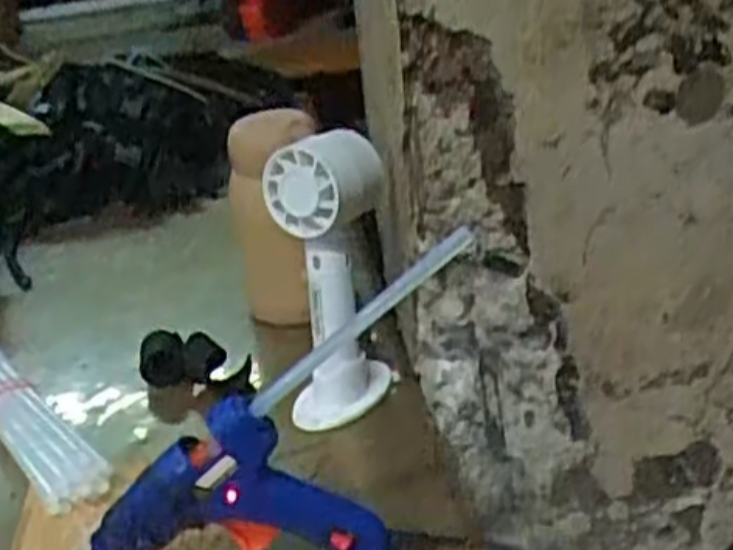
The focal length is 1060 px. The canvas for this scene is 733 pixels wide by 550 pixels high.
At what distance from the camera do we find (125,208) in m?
1.05

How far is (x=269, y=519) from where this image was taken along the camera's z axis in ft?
1.56

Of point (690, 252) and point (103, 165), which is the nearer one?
point (690, 252)

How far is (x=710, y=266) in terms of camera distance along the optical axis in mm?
537

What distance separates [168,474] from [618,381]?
0.24 m

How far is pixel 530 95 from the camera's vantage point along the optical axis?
0.50m

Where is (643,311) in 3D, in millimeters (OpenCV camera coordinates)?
(141, 19, 540)

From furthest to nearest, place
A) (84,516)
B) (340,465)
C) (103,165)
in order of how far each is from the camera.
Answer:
(103,165) → (340,465) → (84,516)

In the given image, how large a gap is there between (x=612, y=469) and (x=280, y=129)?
0.30 meters

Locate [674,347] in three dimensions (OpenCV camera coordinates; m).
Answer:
(0.160, 0.037, 0.552)

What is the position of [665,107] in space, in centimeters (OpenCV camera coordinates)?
(14.0, -7.8, 49.8)

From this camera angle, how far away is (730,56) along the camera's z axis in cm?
49.1

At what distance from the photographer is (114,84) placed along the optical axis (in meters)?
1.10

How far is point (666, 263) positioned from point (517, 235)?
0.08 meters

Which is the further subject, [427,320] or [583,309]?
[427,320]

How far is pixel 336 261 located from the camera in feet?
1.97

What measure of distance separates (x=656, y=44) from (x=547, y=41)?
4.9cm

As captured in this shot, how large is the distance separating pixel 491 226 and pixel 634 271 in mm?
76

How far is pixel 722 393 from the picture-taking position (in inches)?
22.32

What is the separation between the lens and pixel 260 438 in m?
0.47

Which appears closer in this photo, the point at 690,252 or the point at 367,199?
the point at 690,252

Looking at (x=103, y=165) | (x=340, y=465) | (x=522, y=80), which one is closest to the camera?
(x=522, y=80)

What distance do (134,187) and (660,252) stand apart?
66.6cm
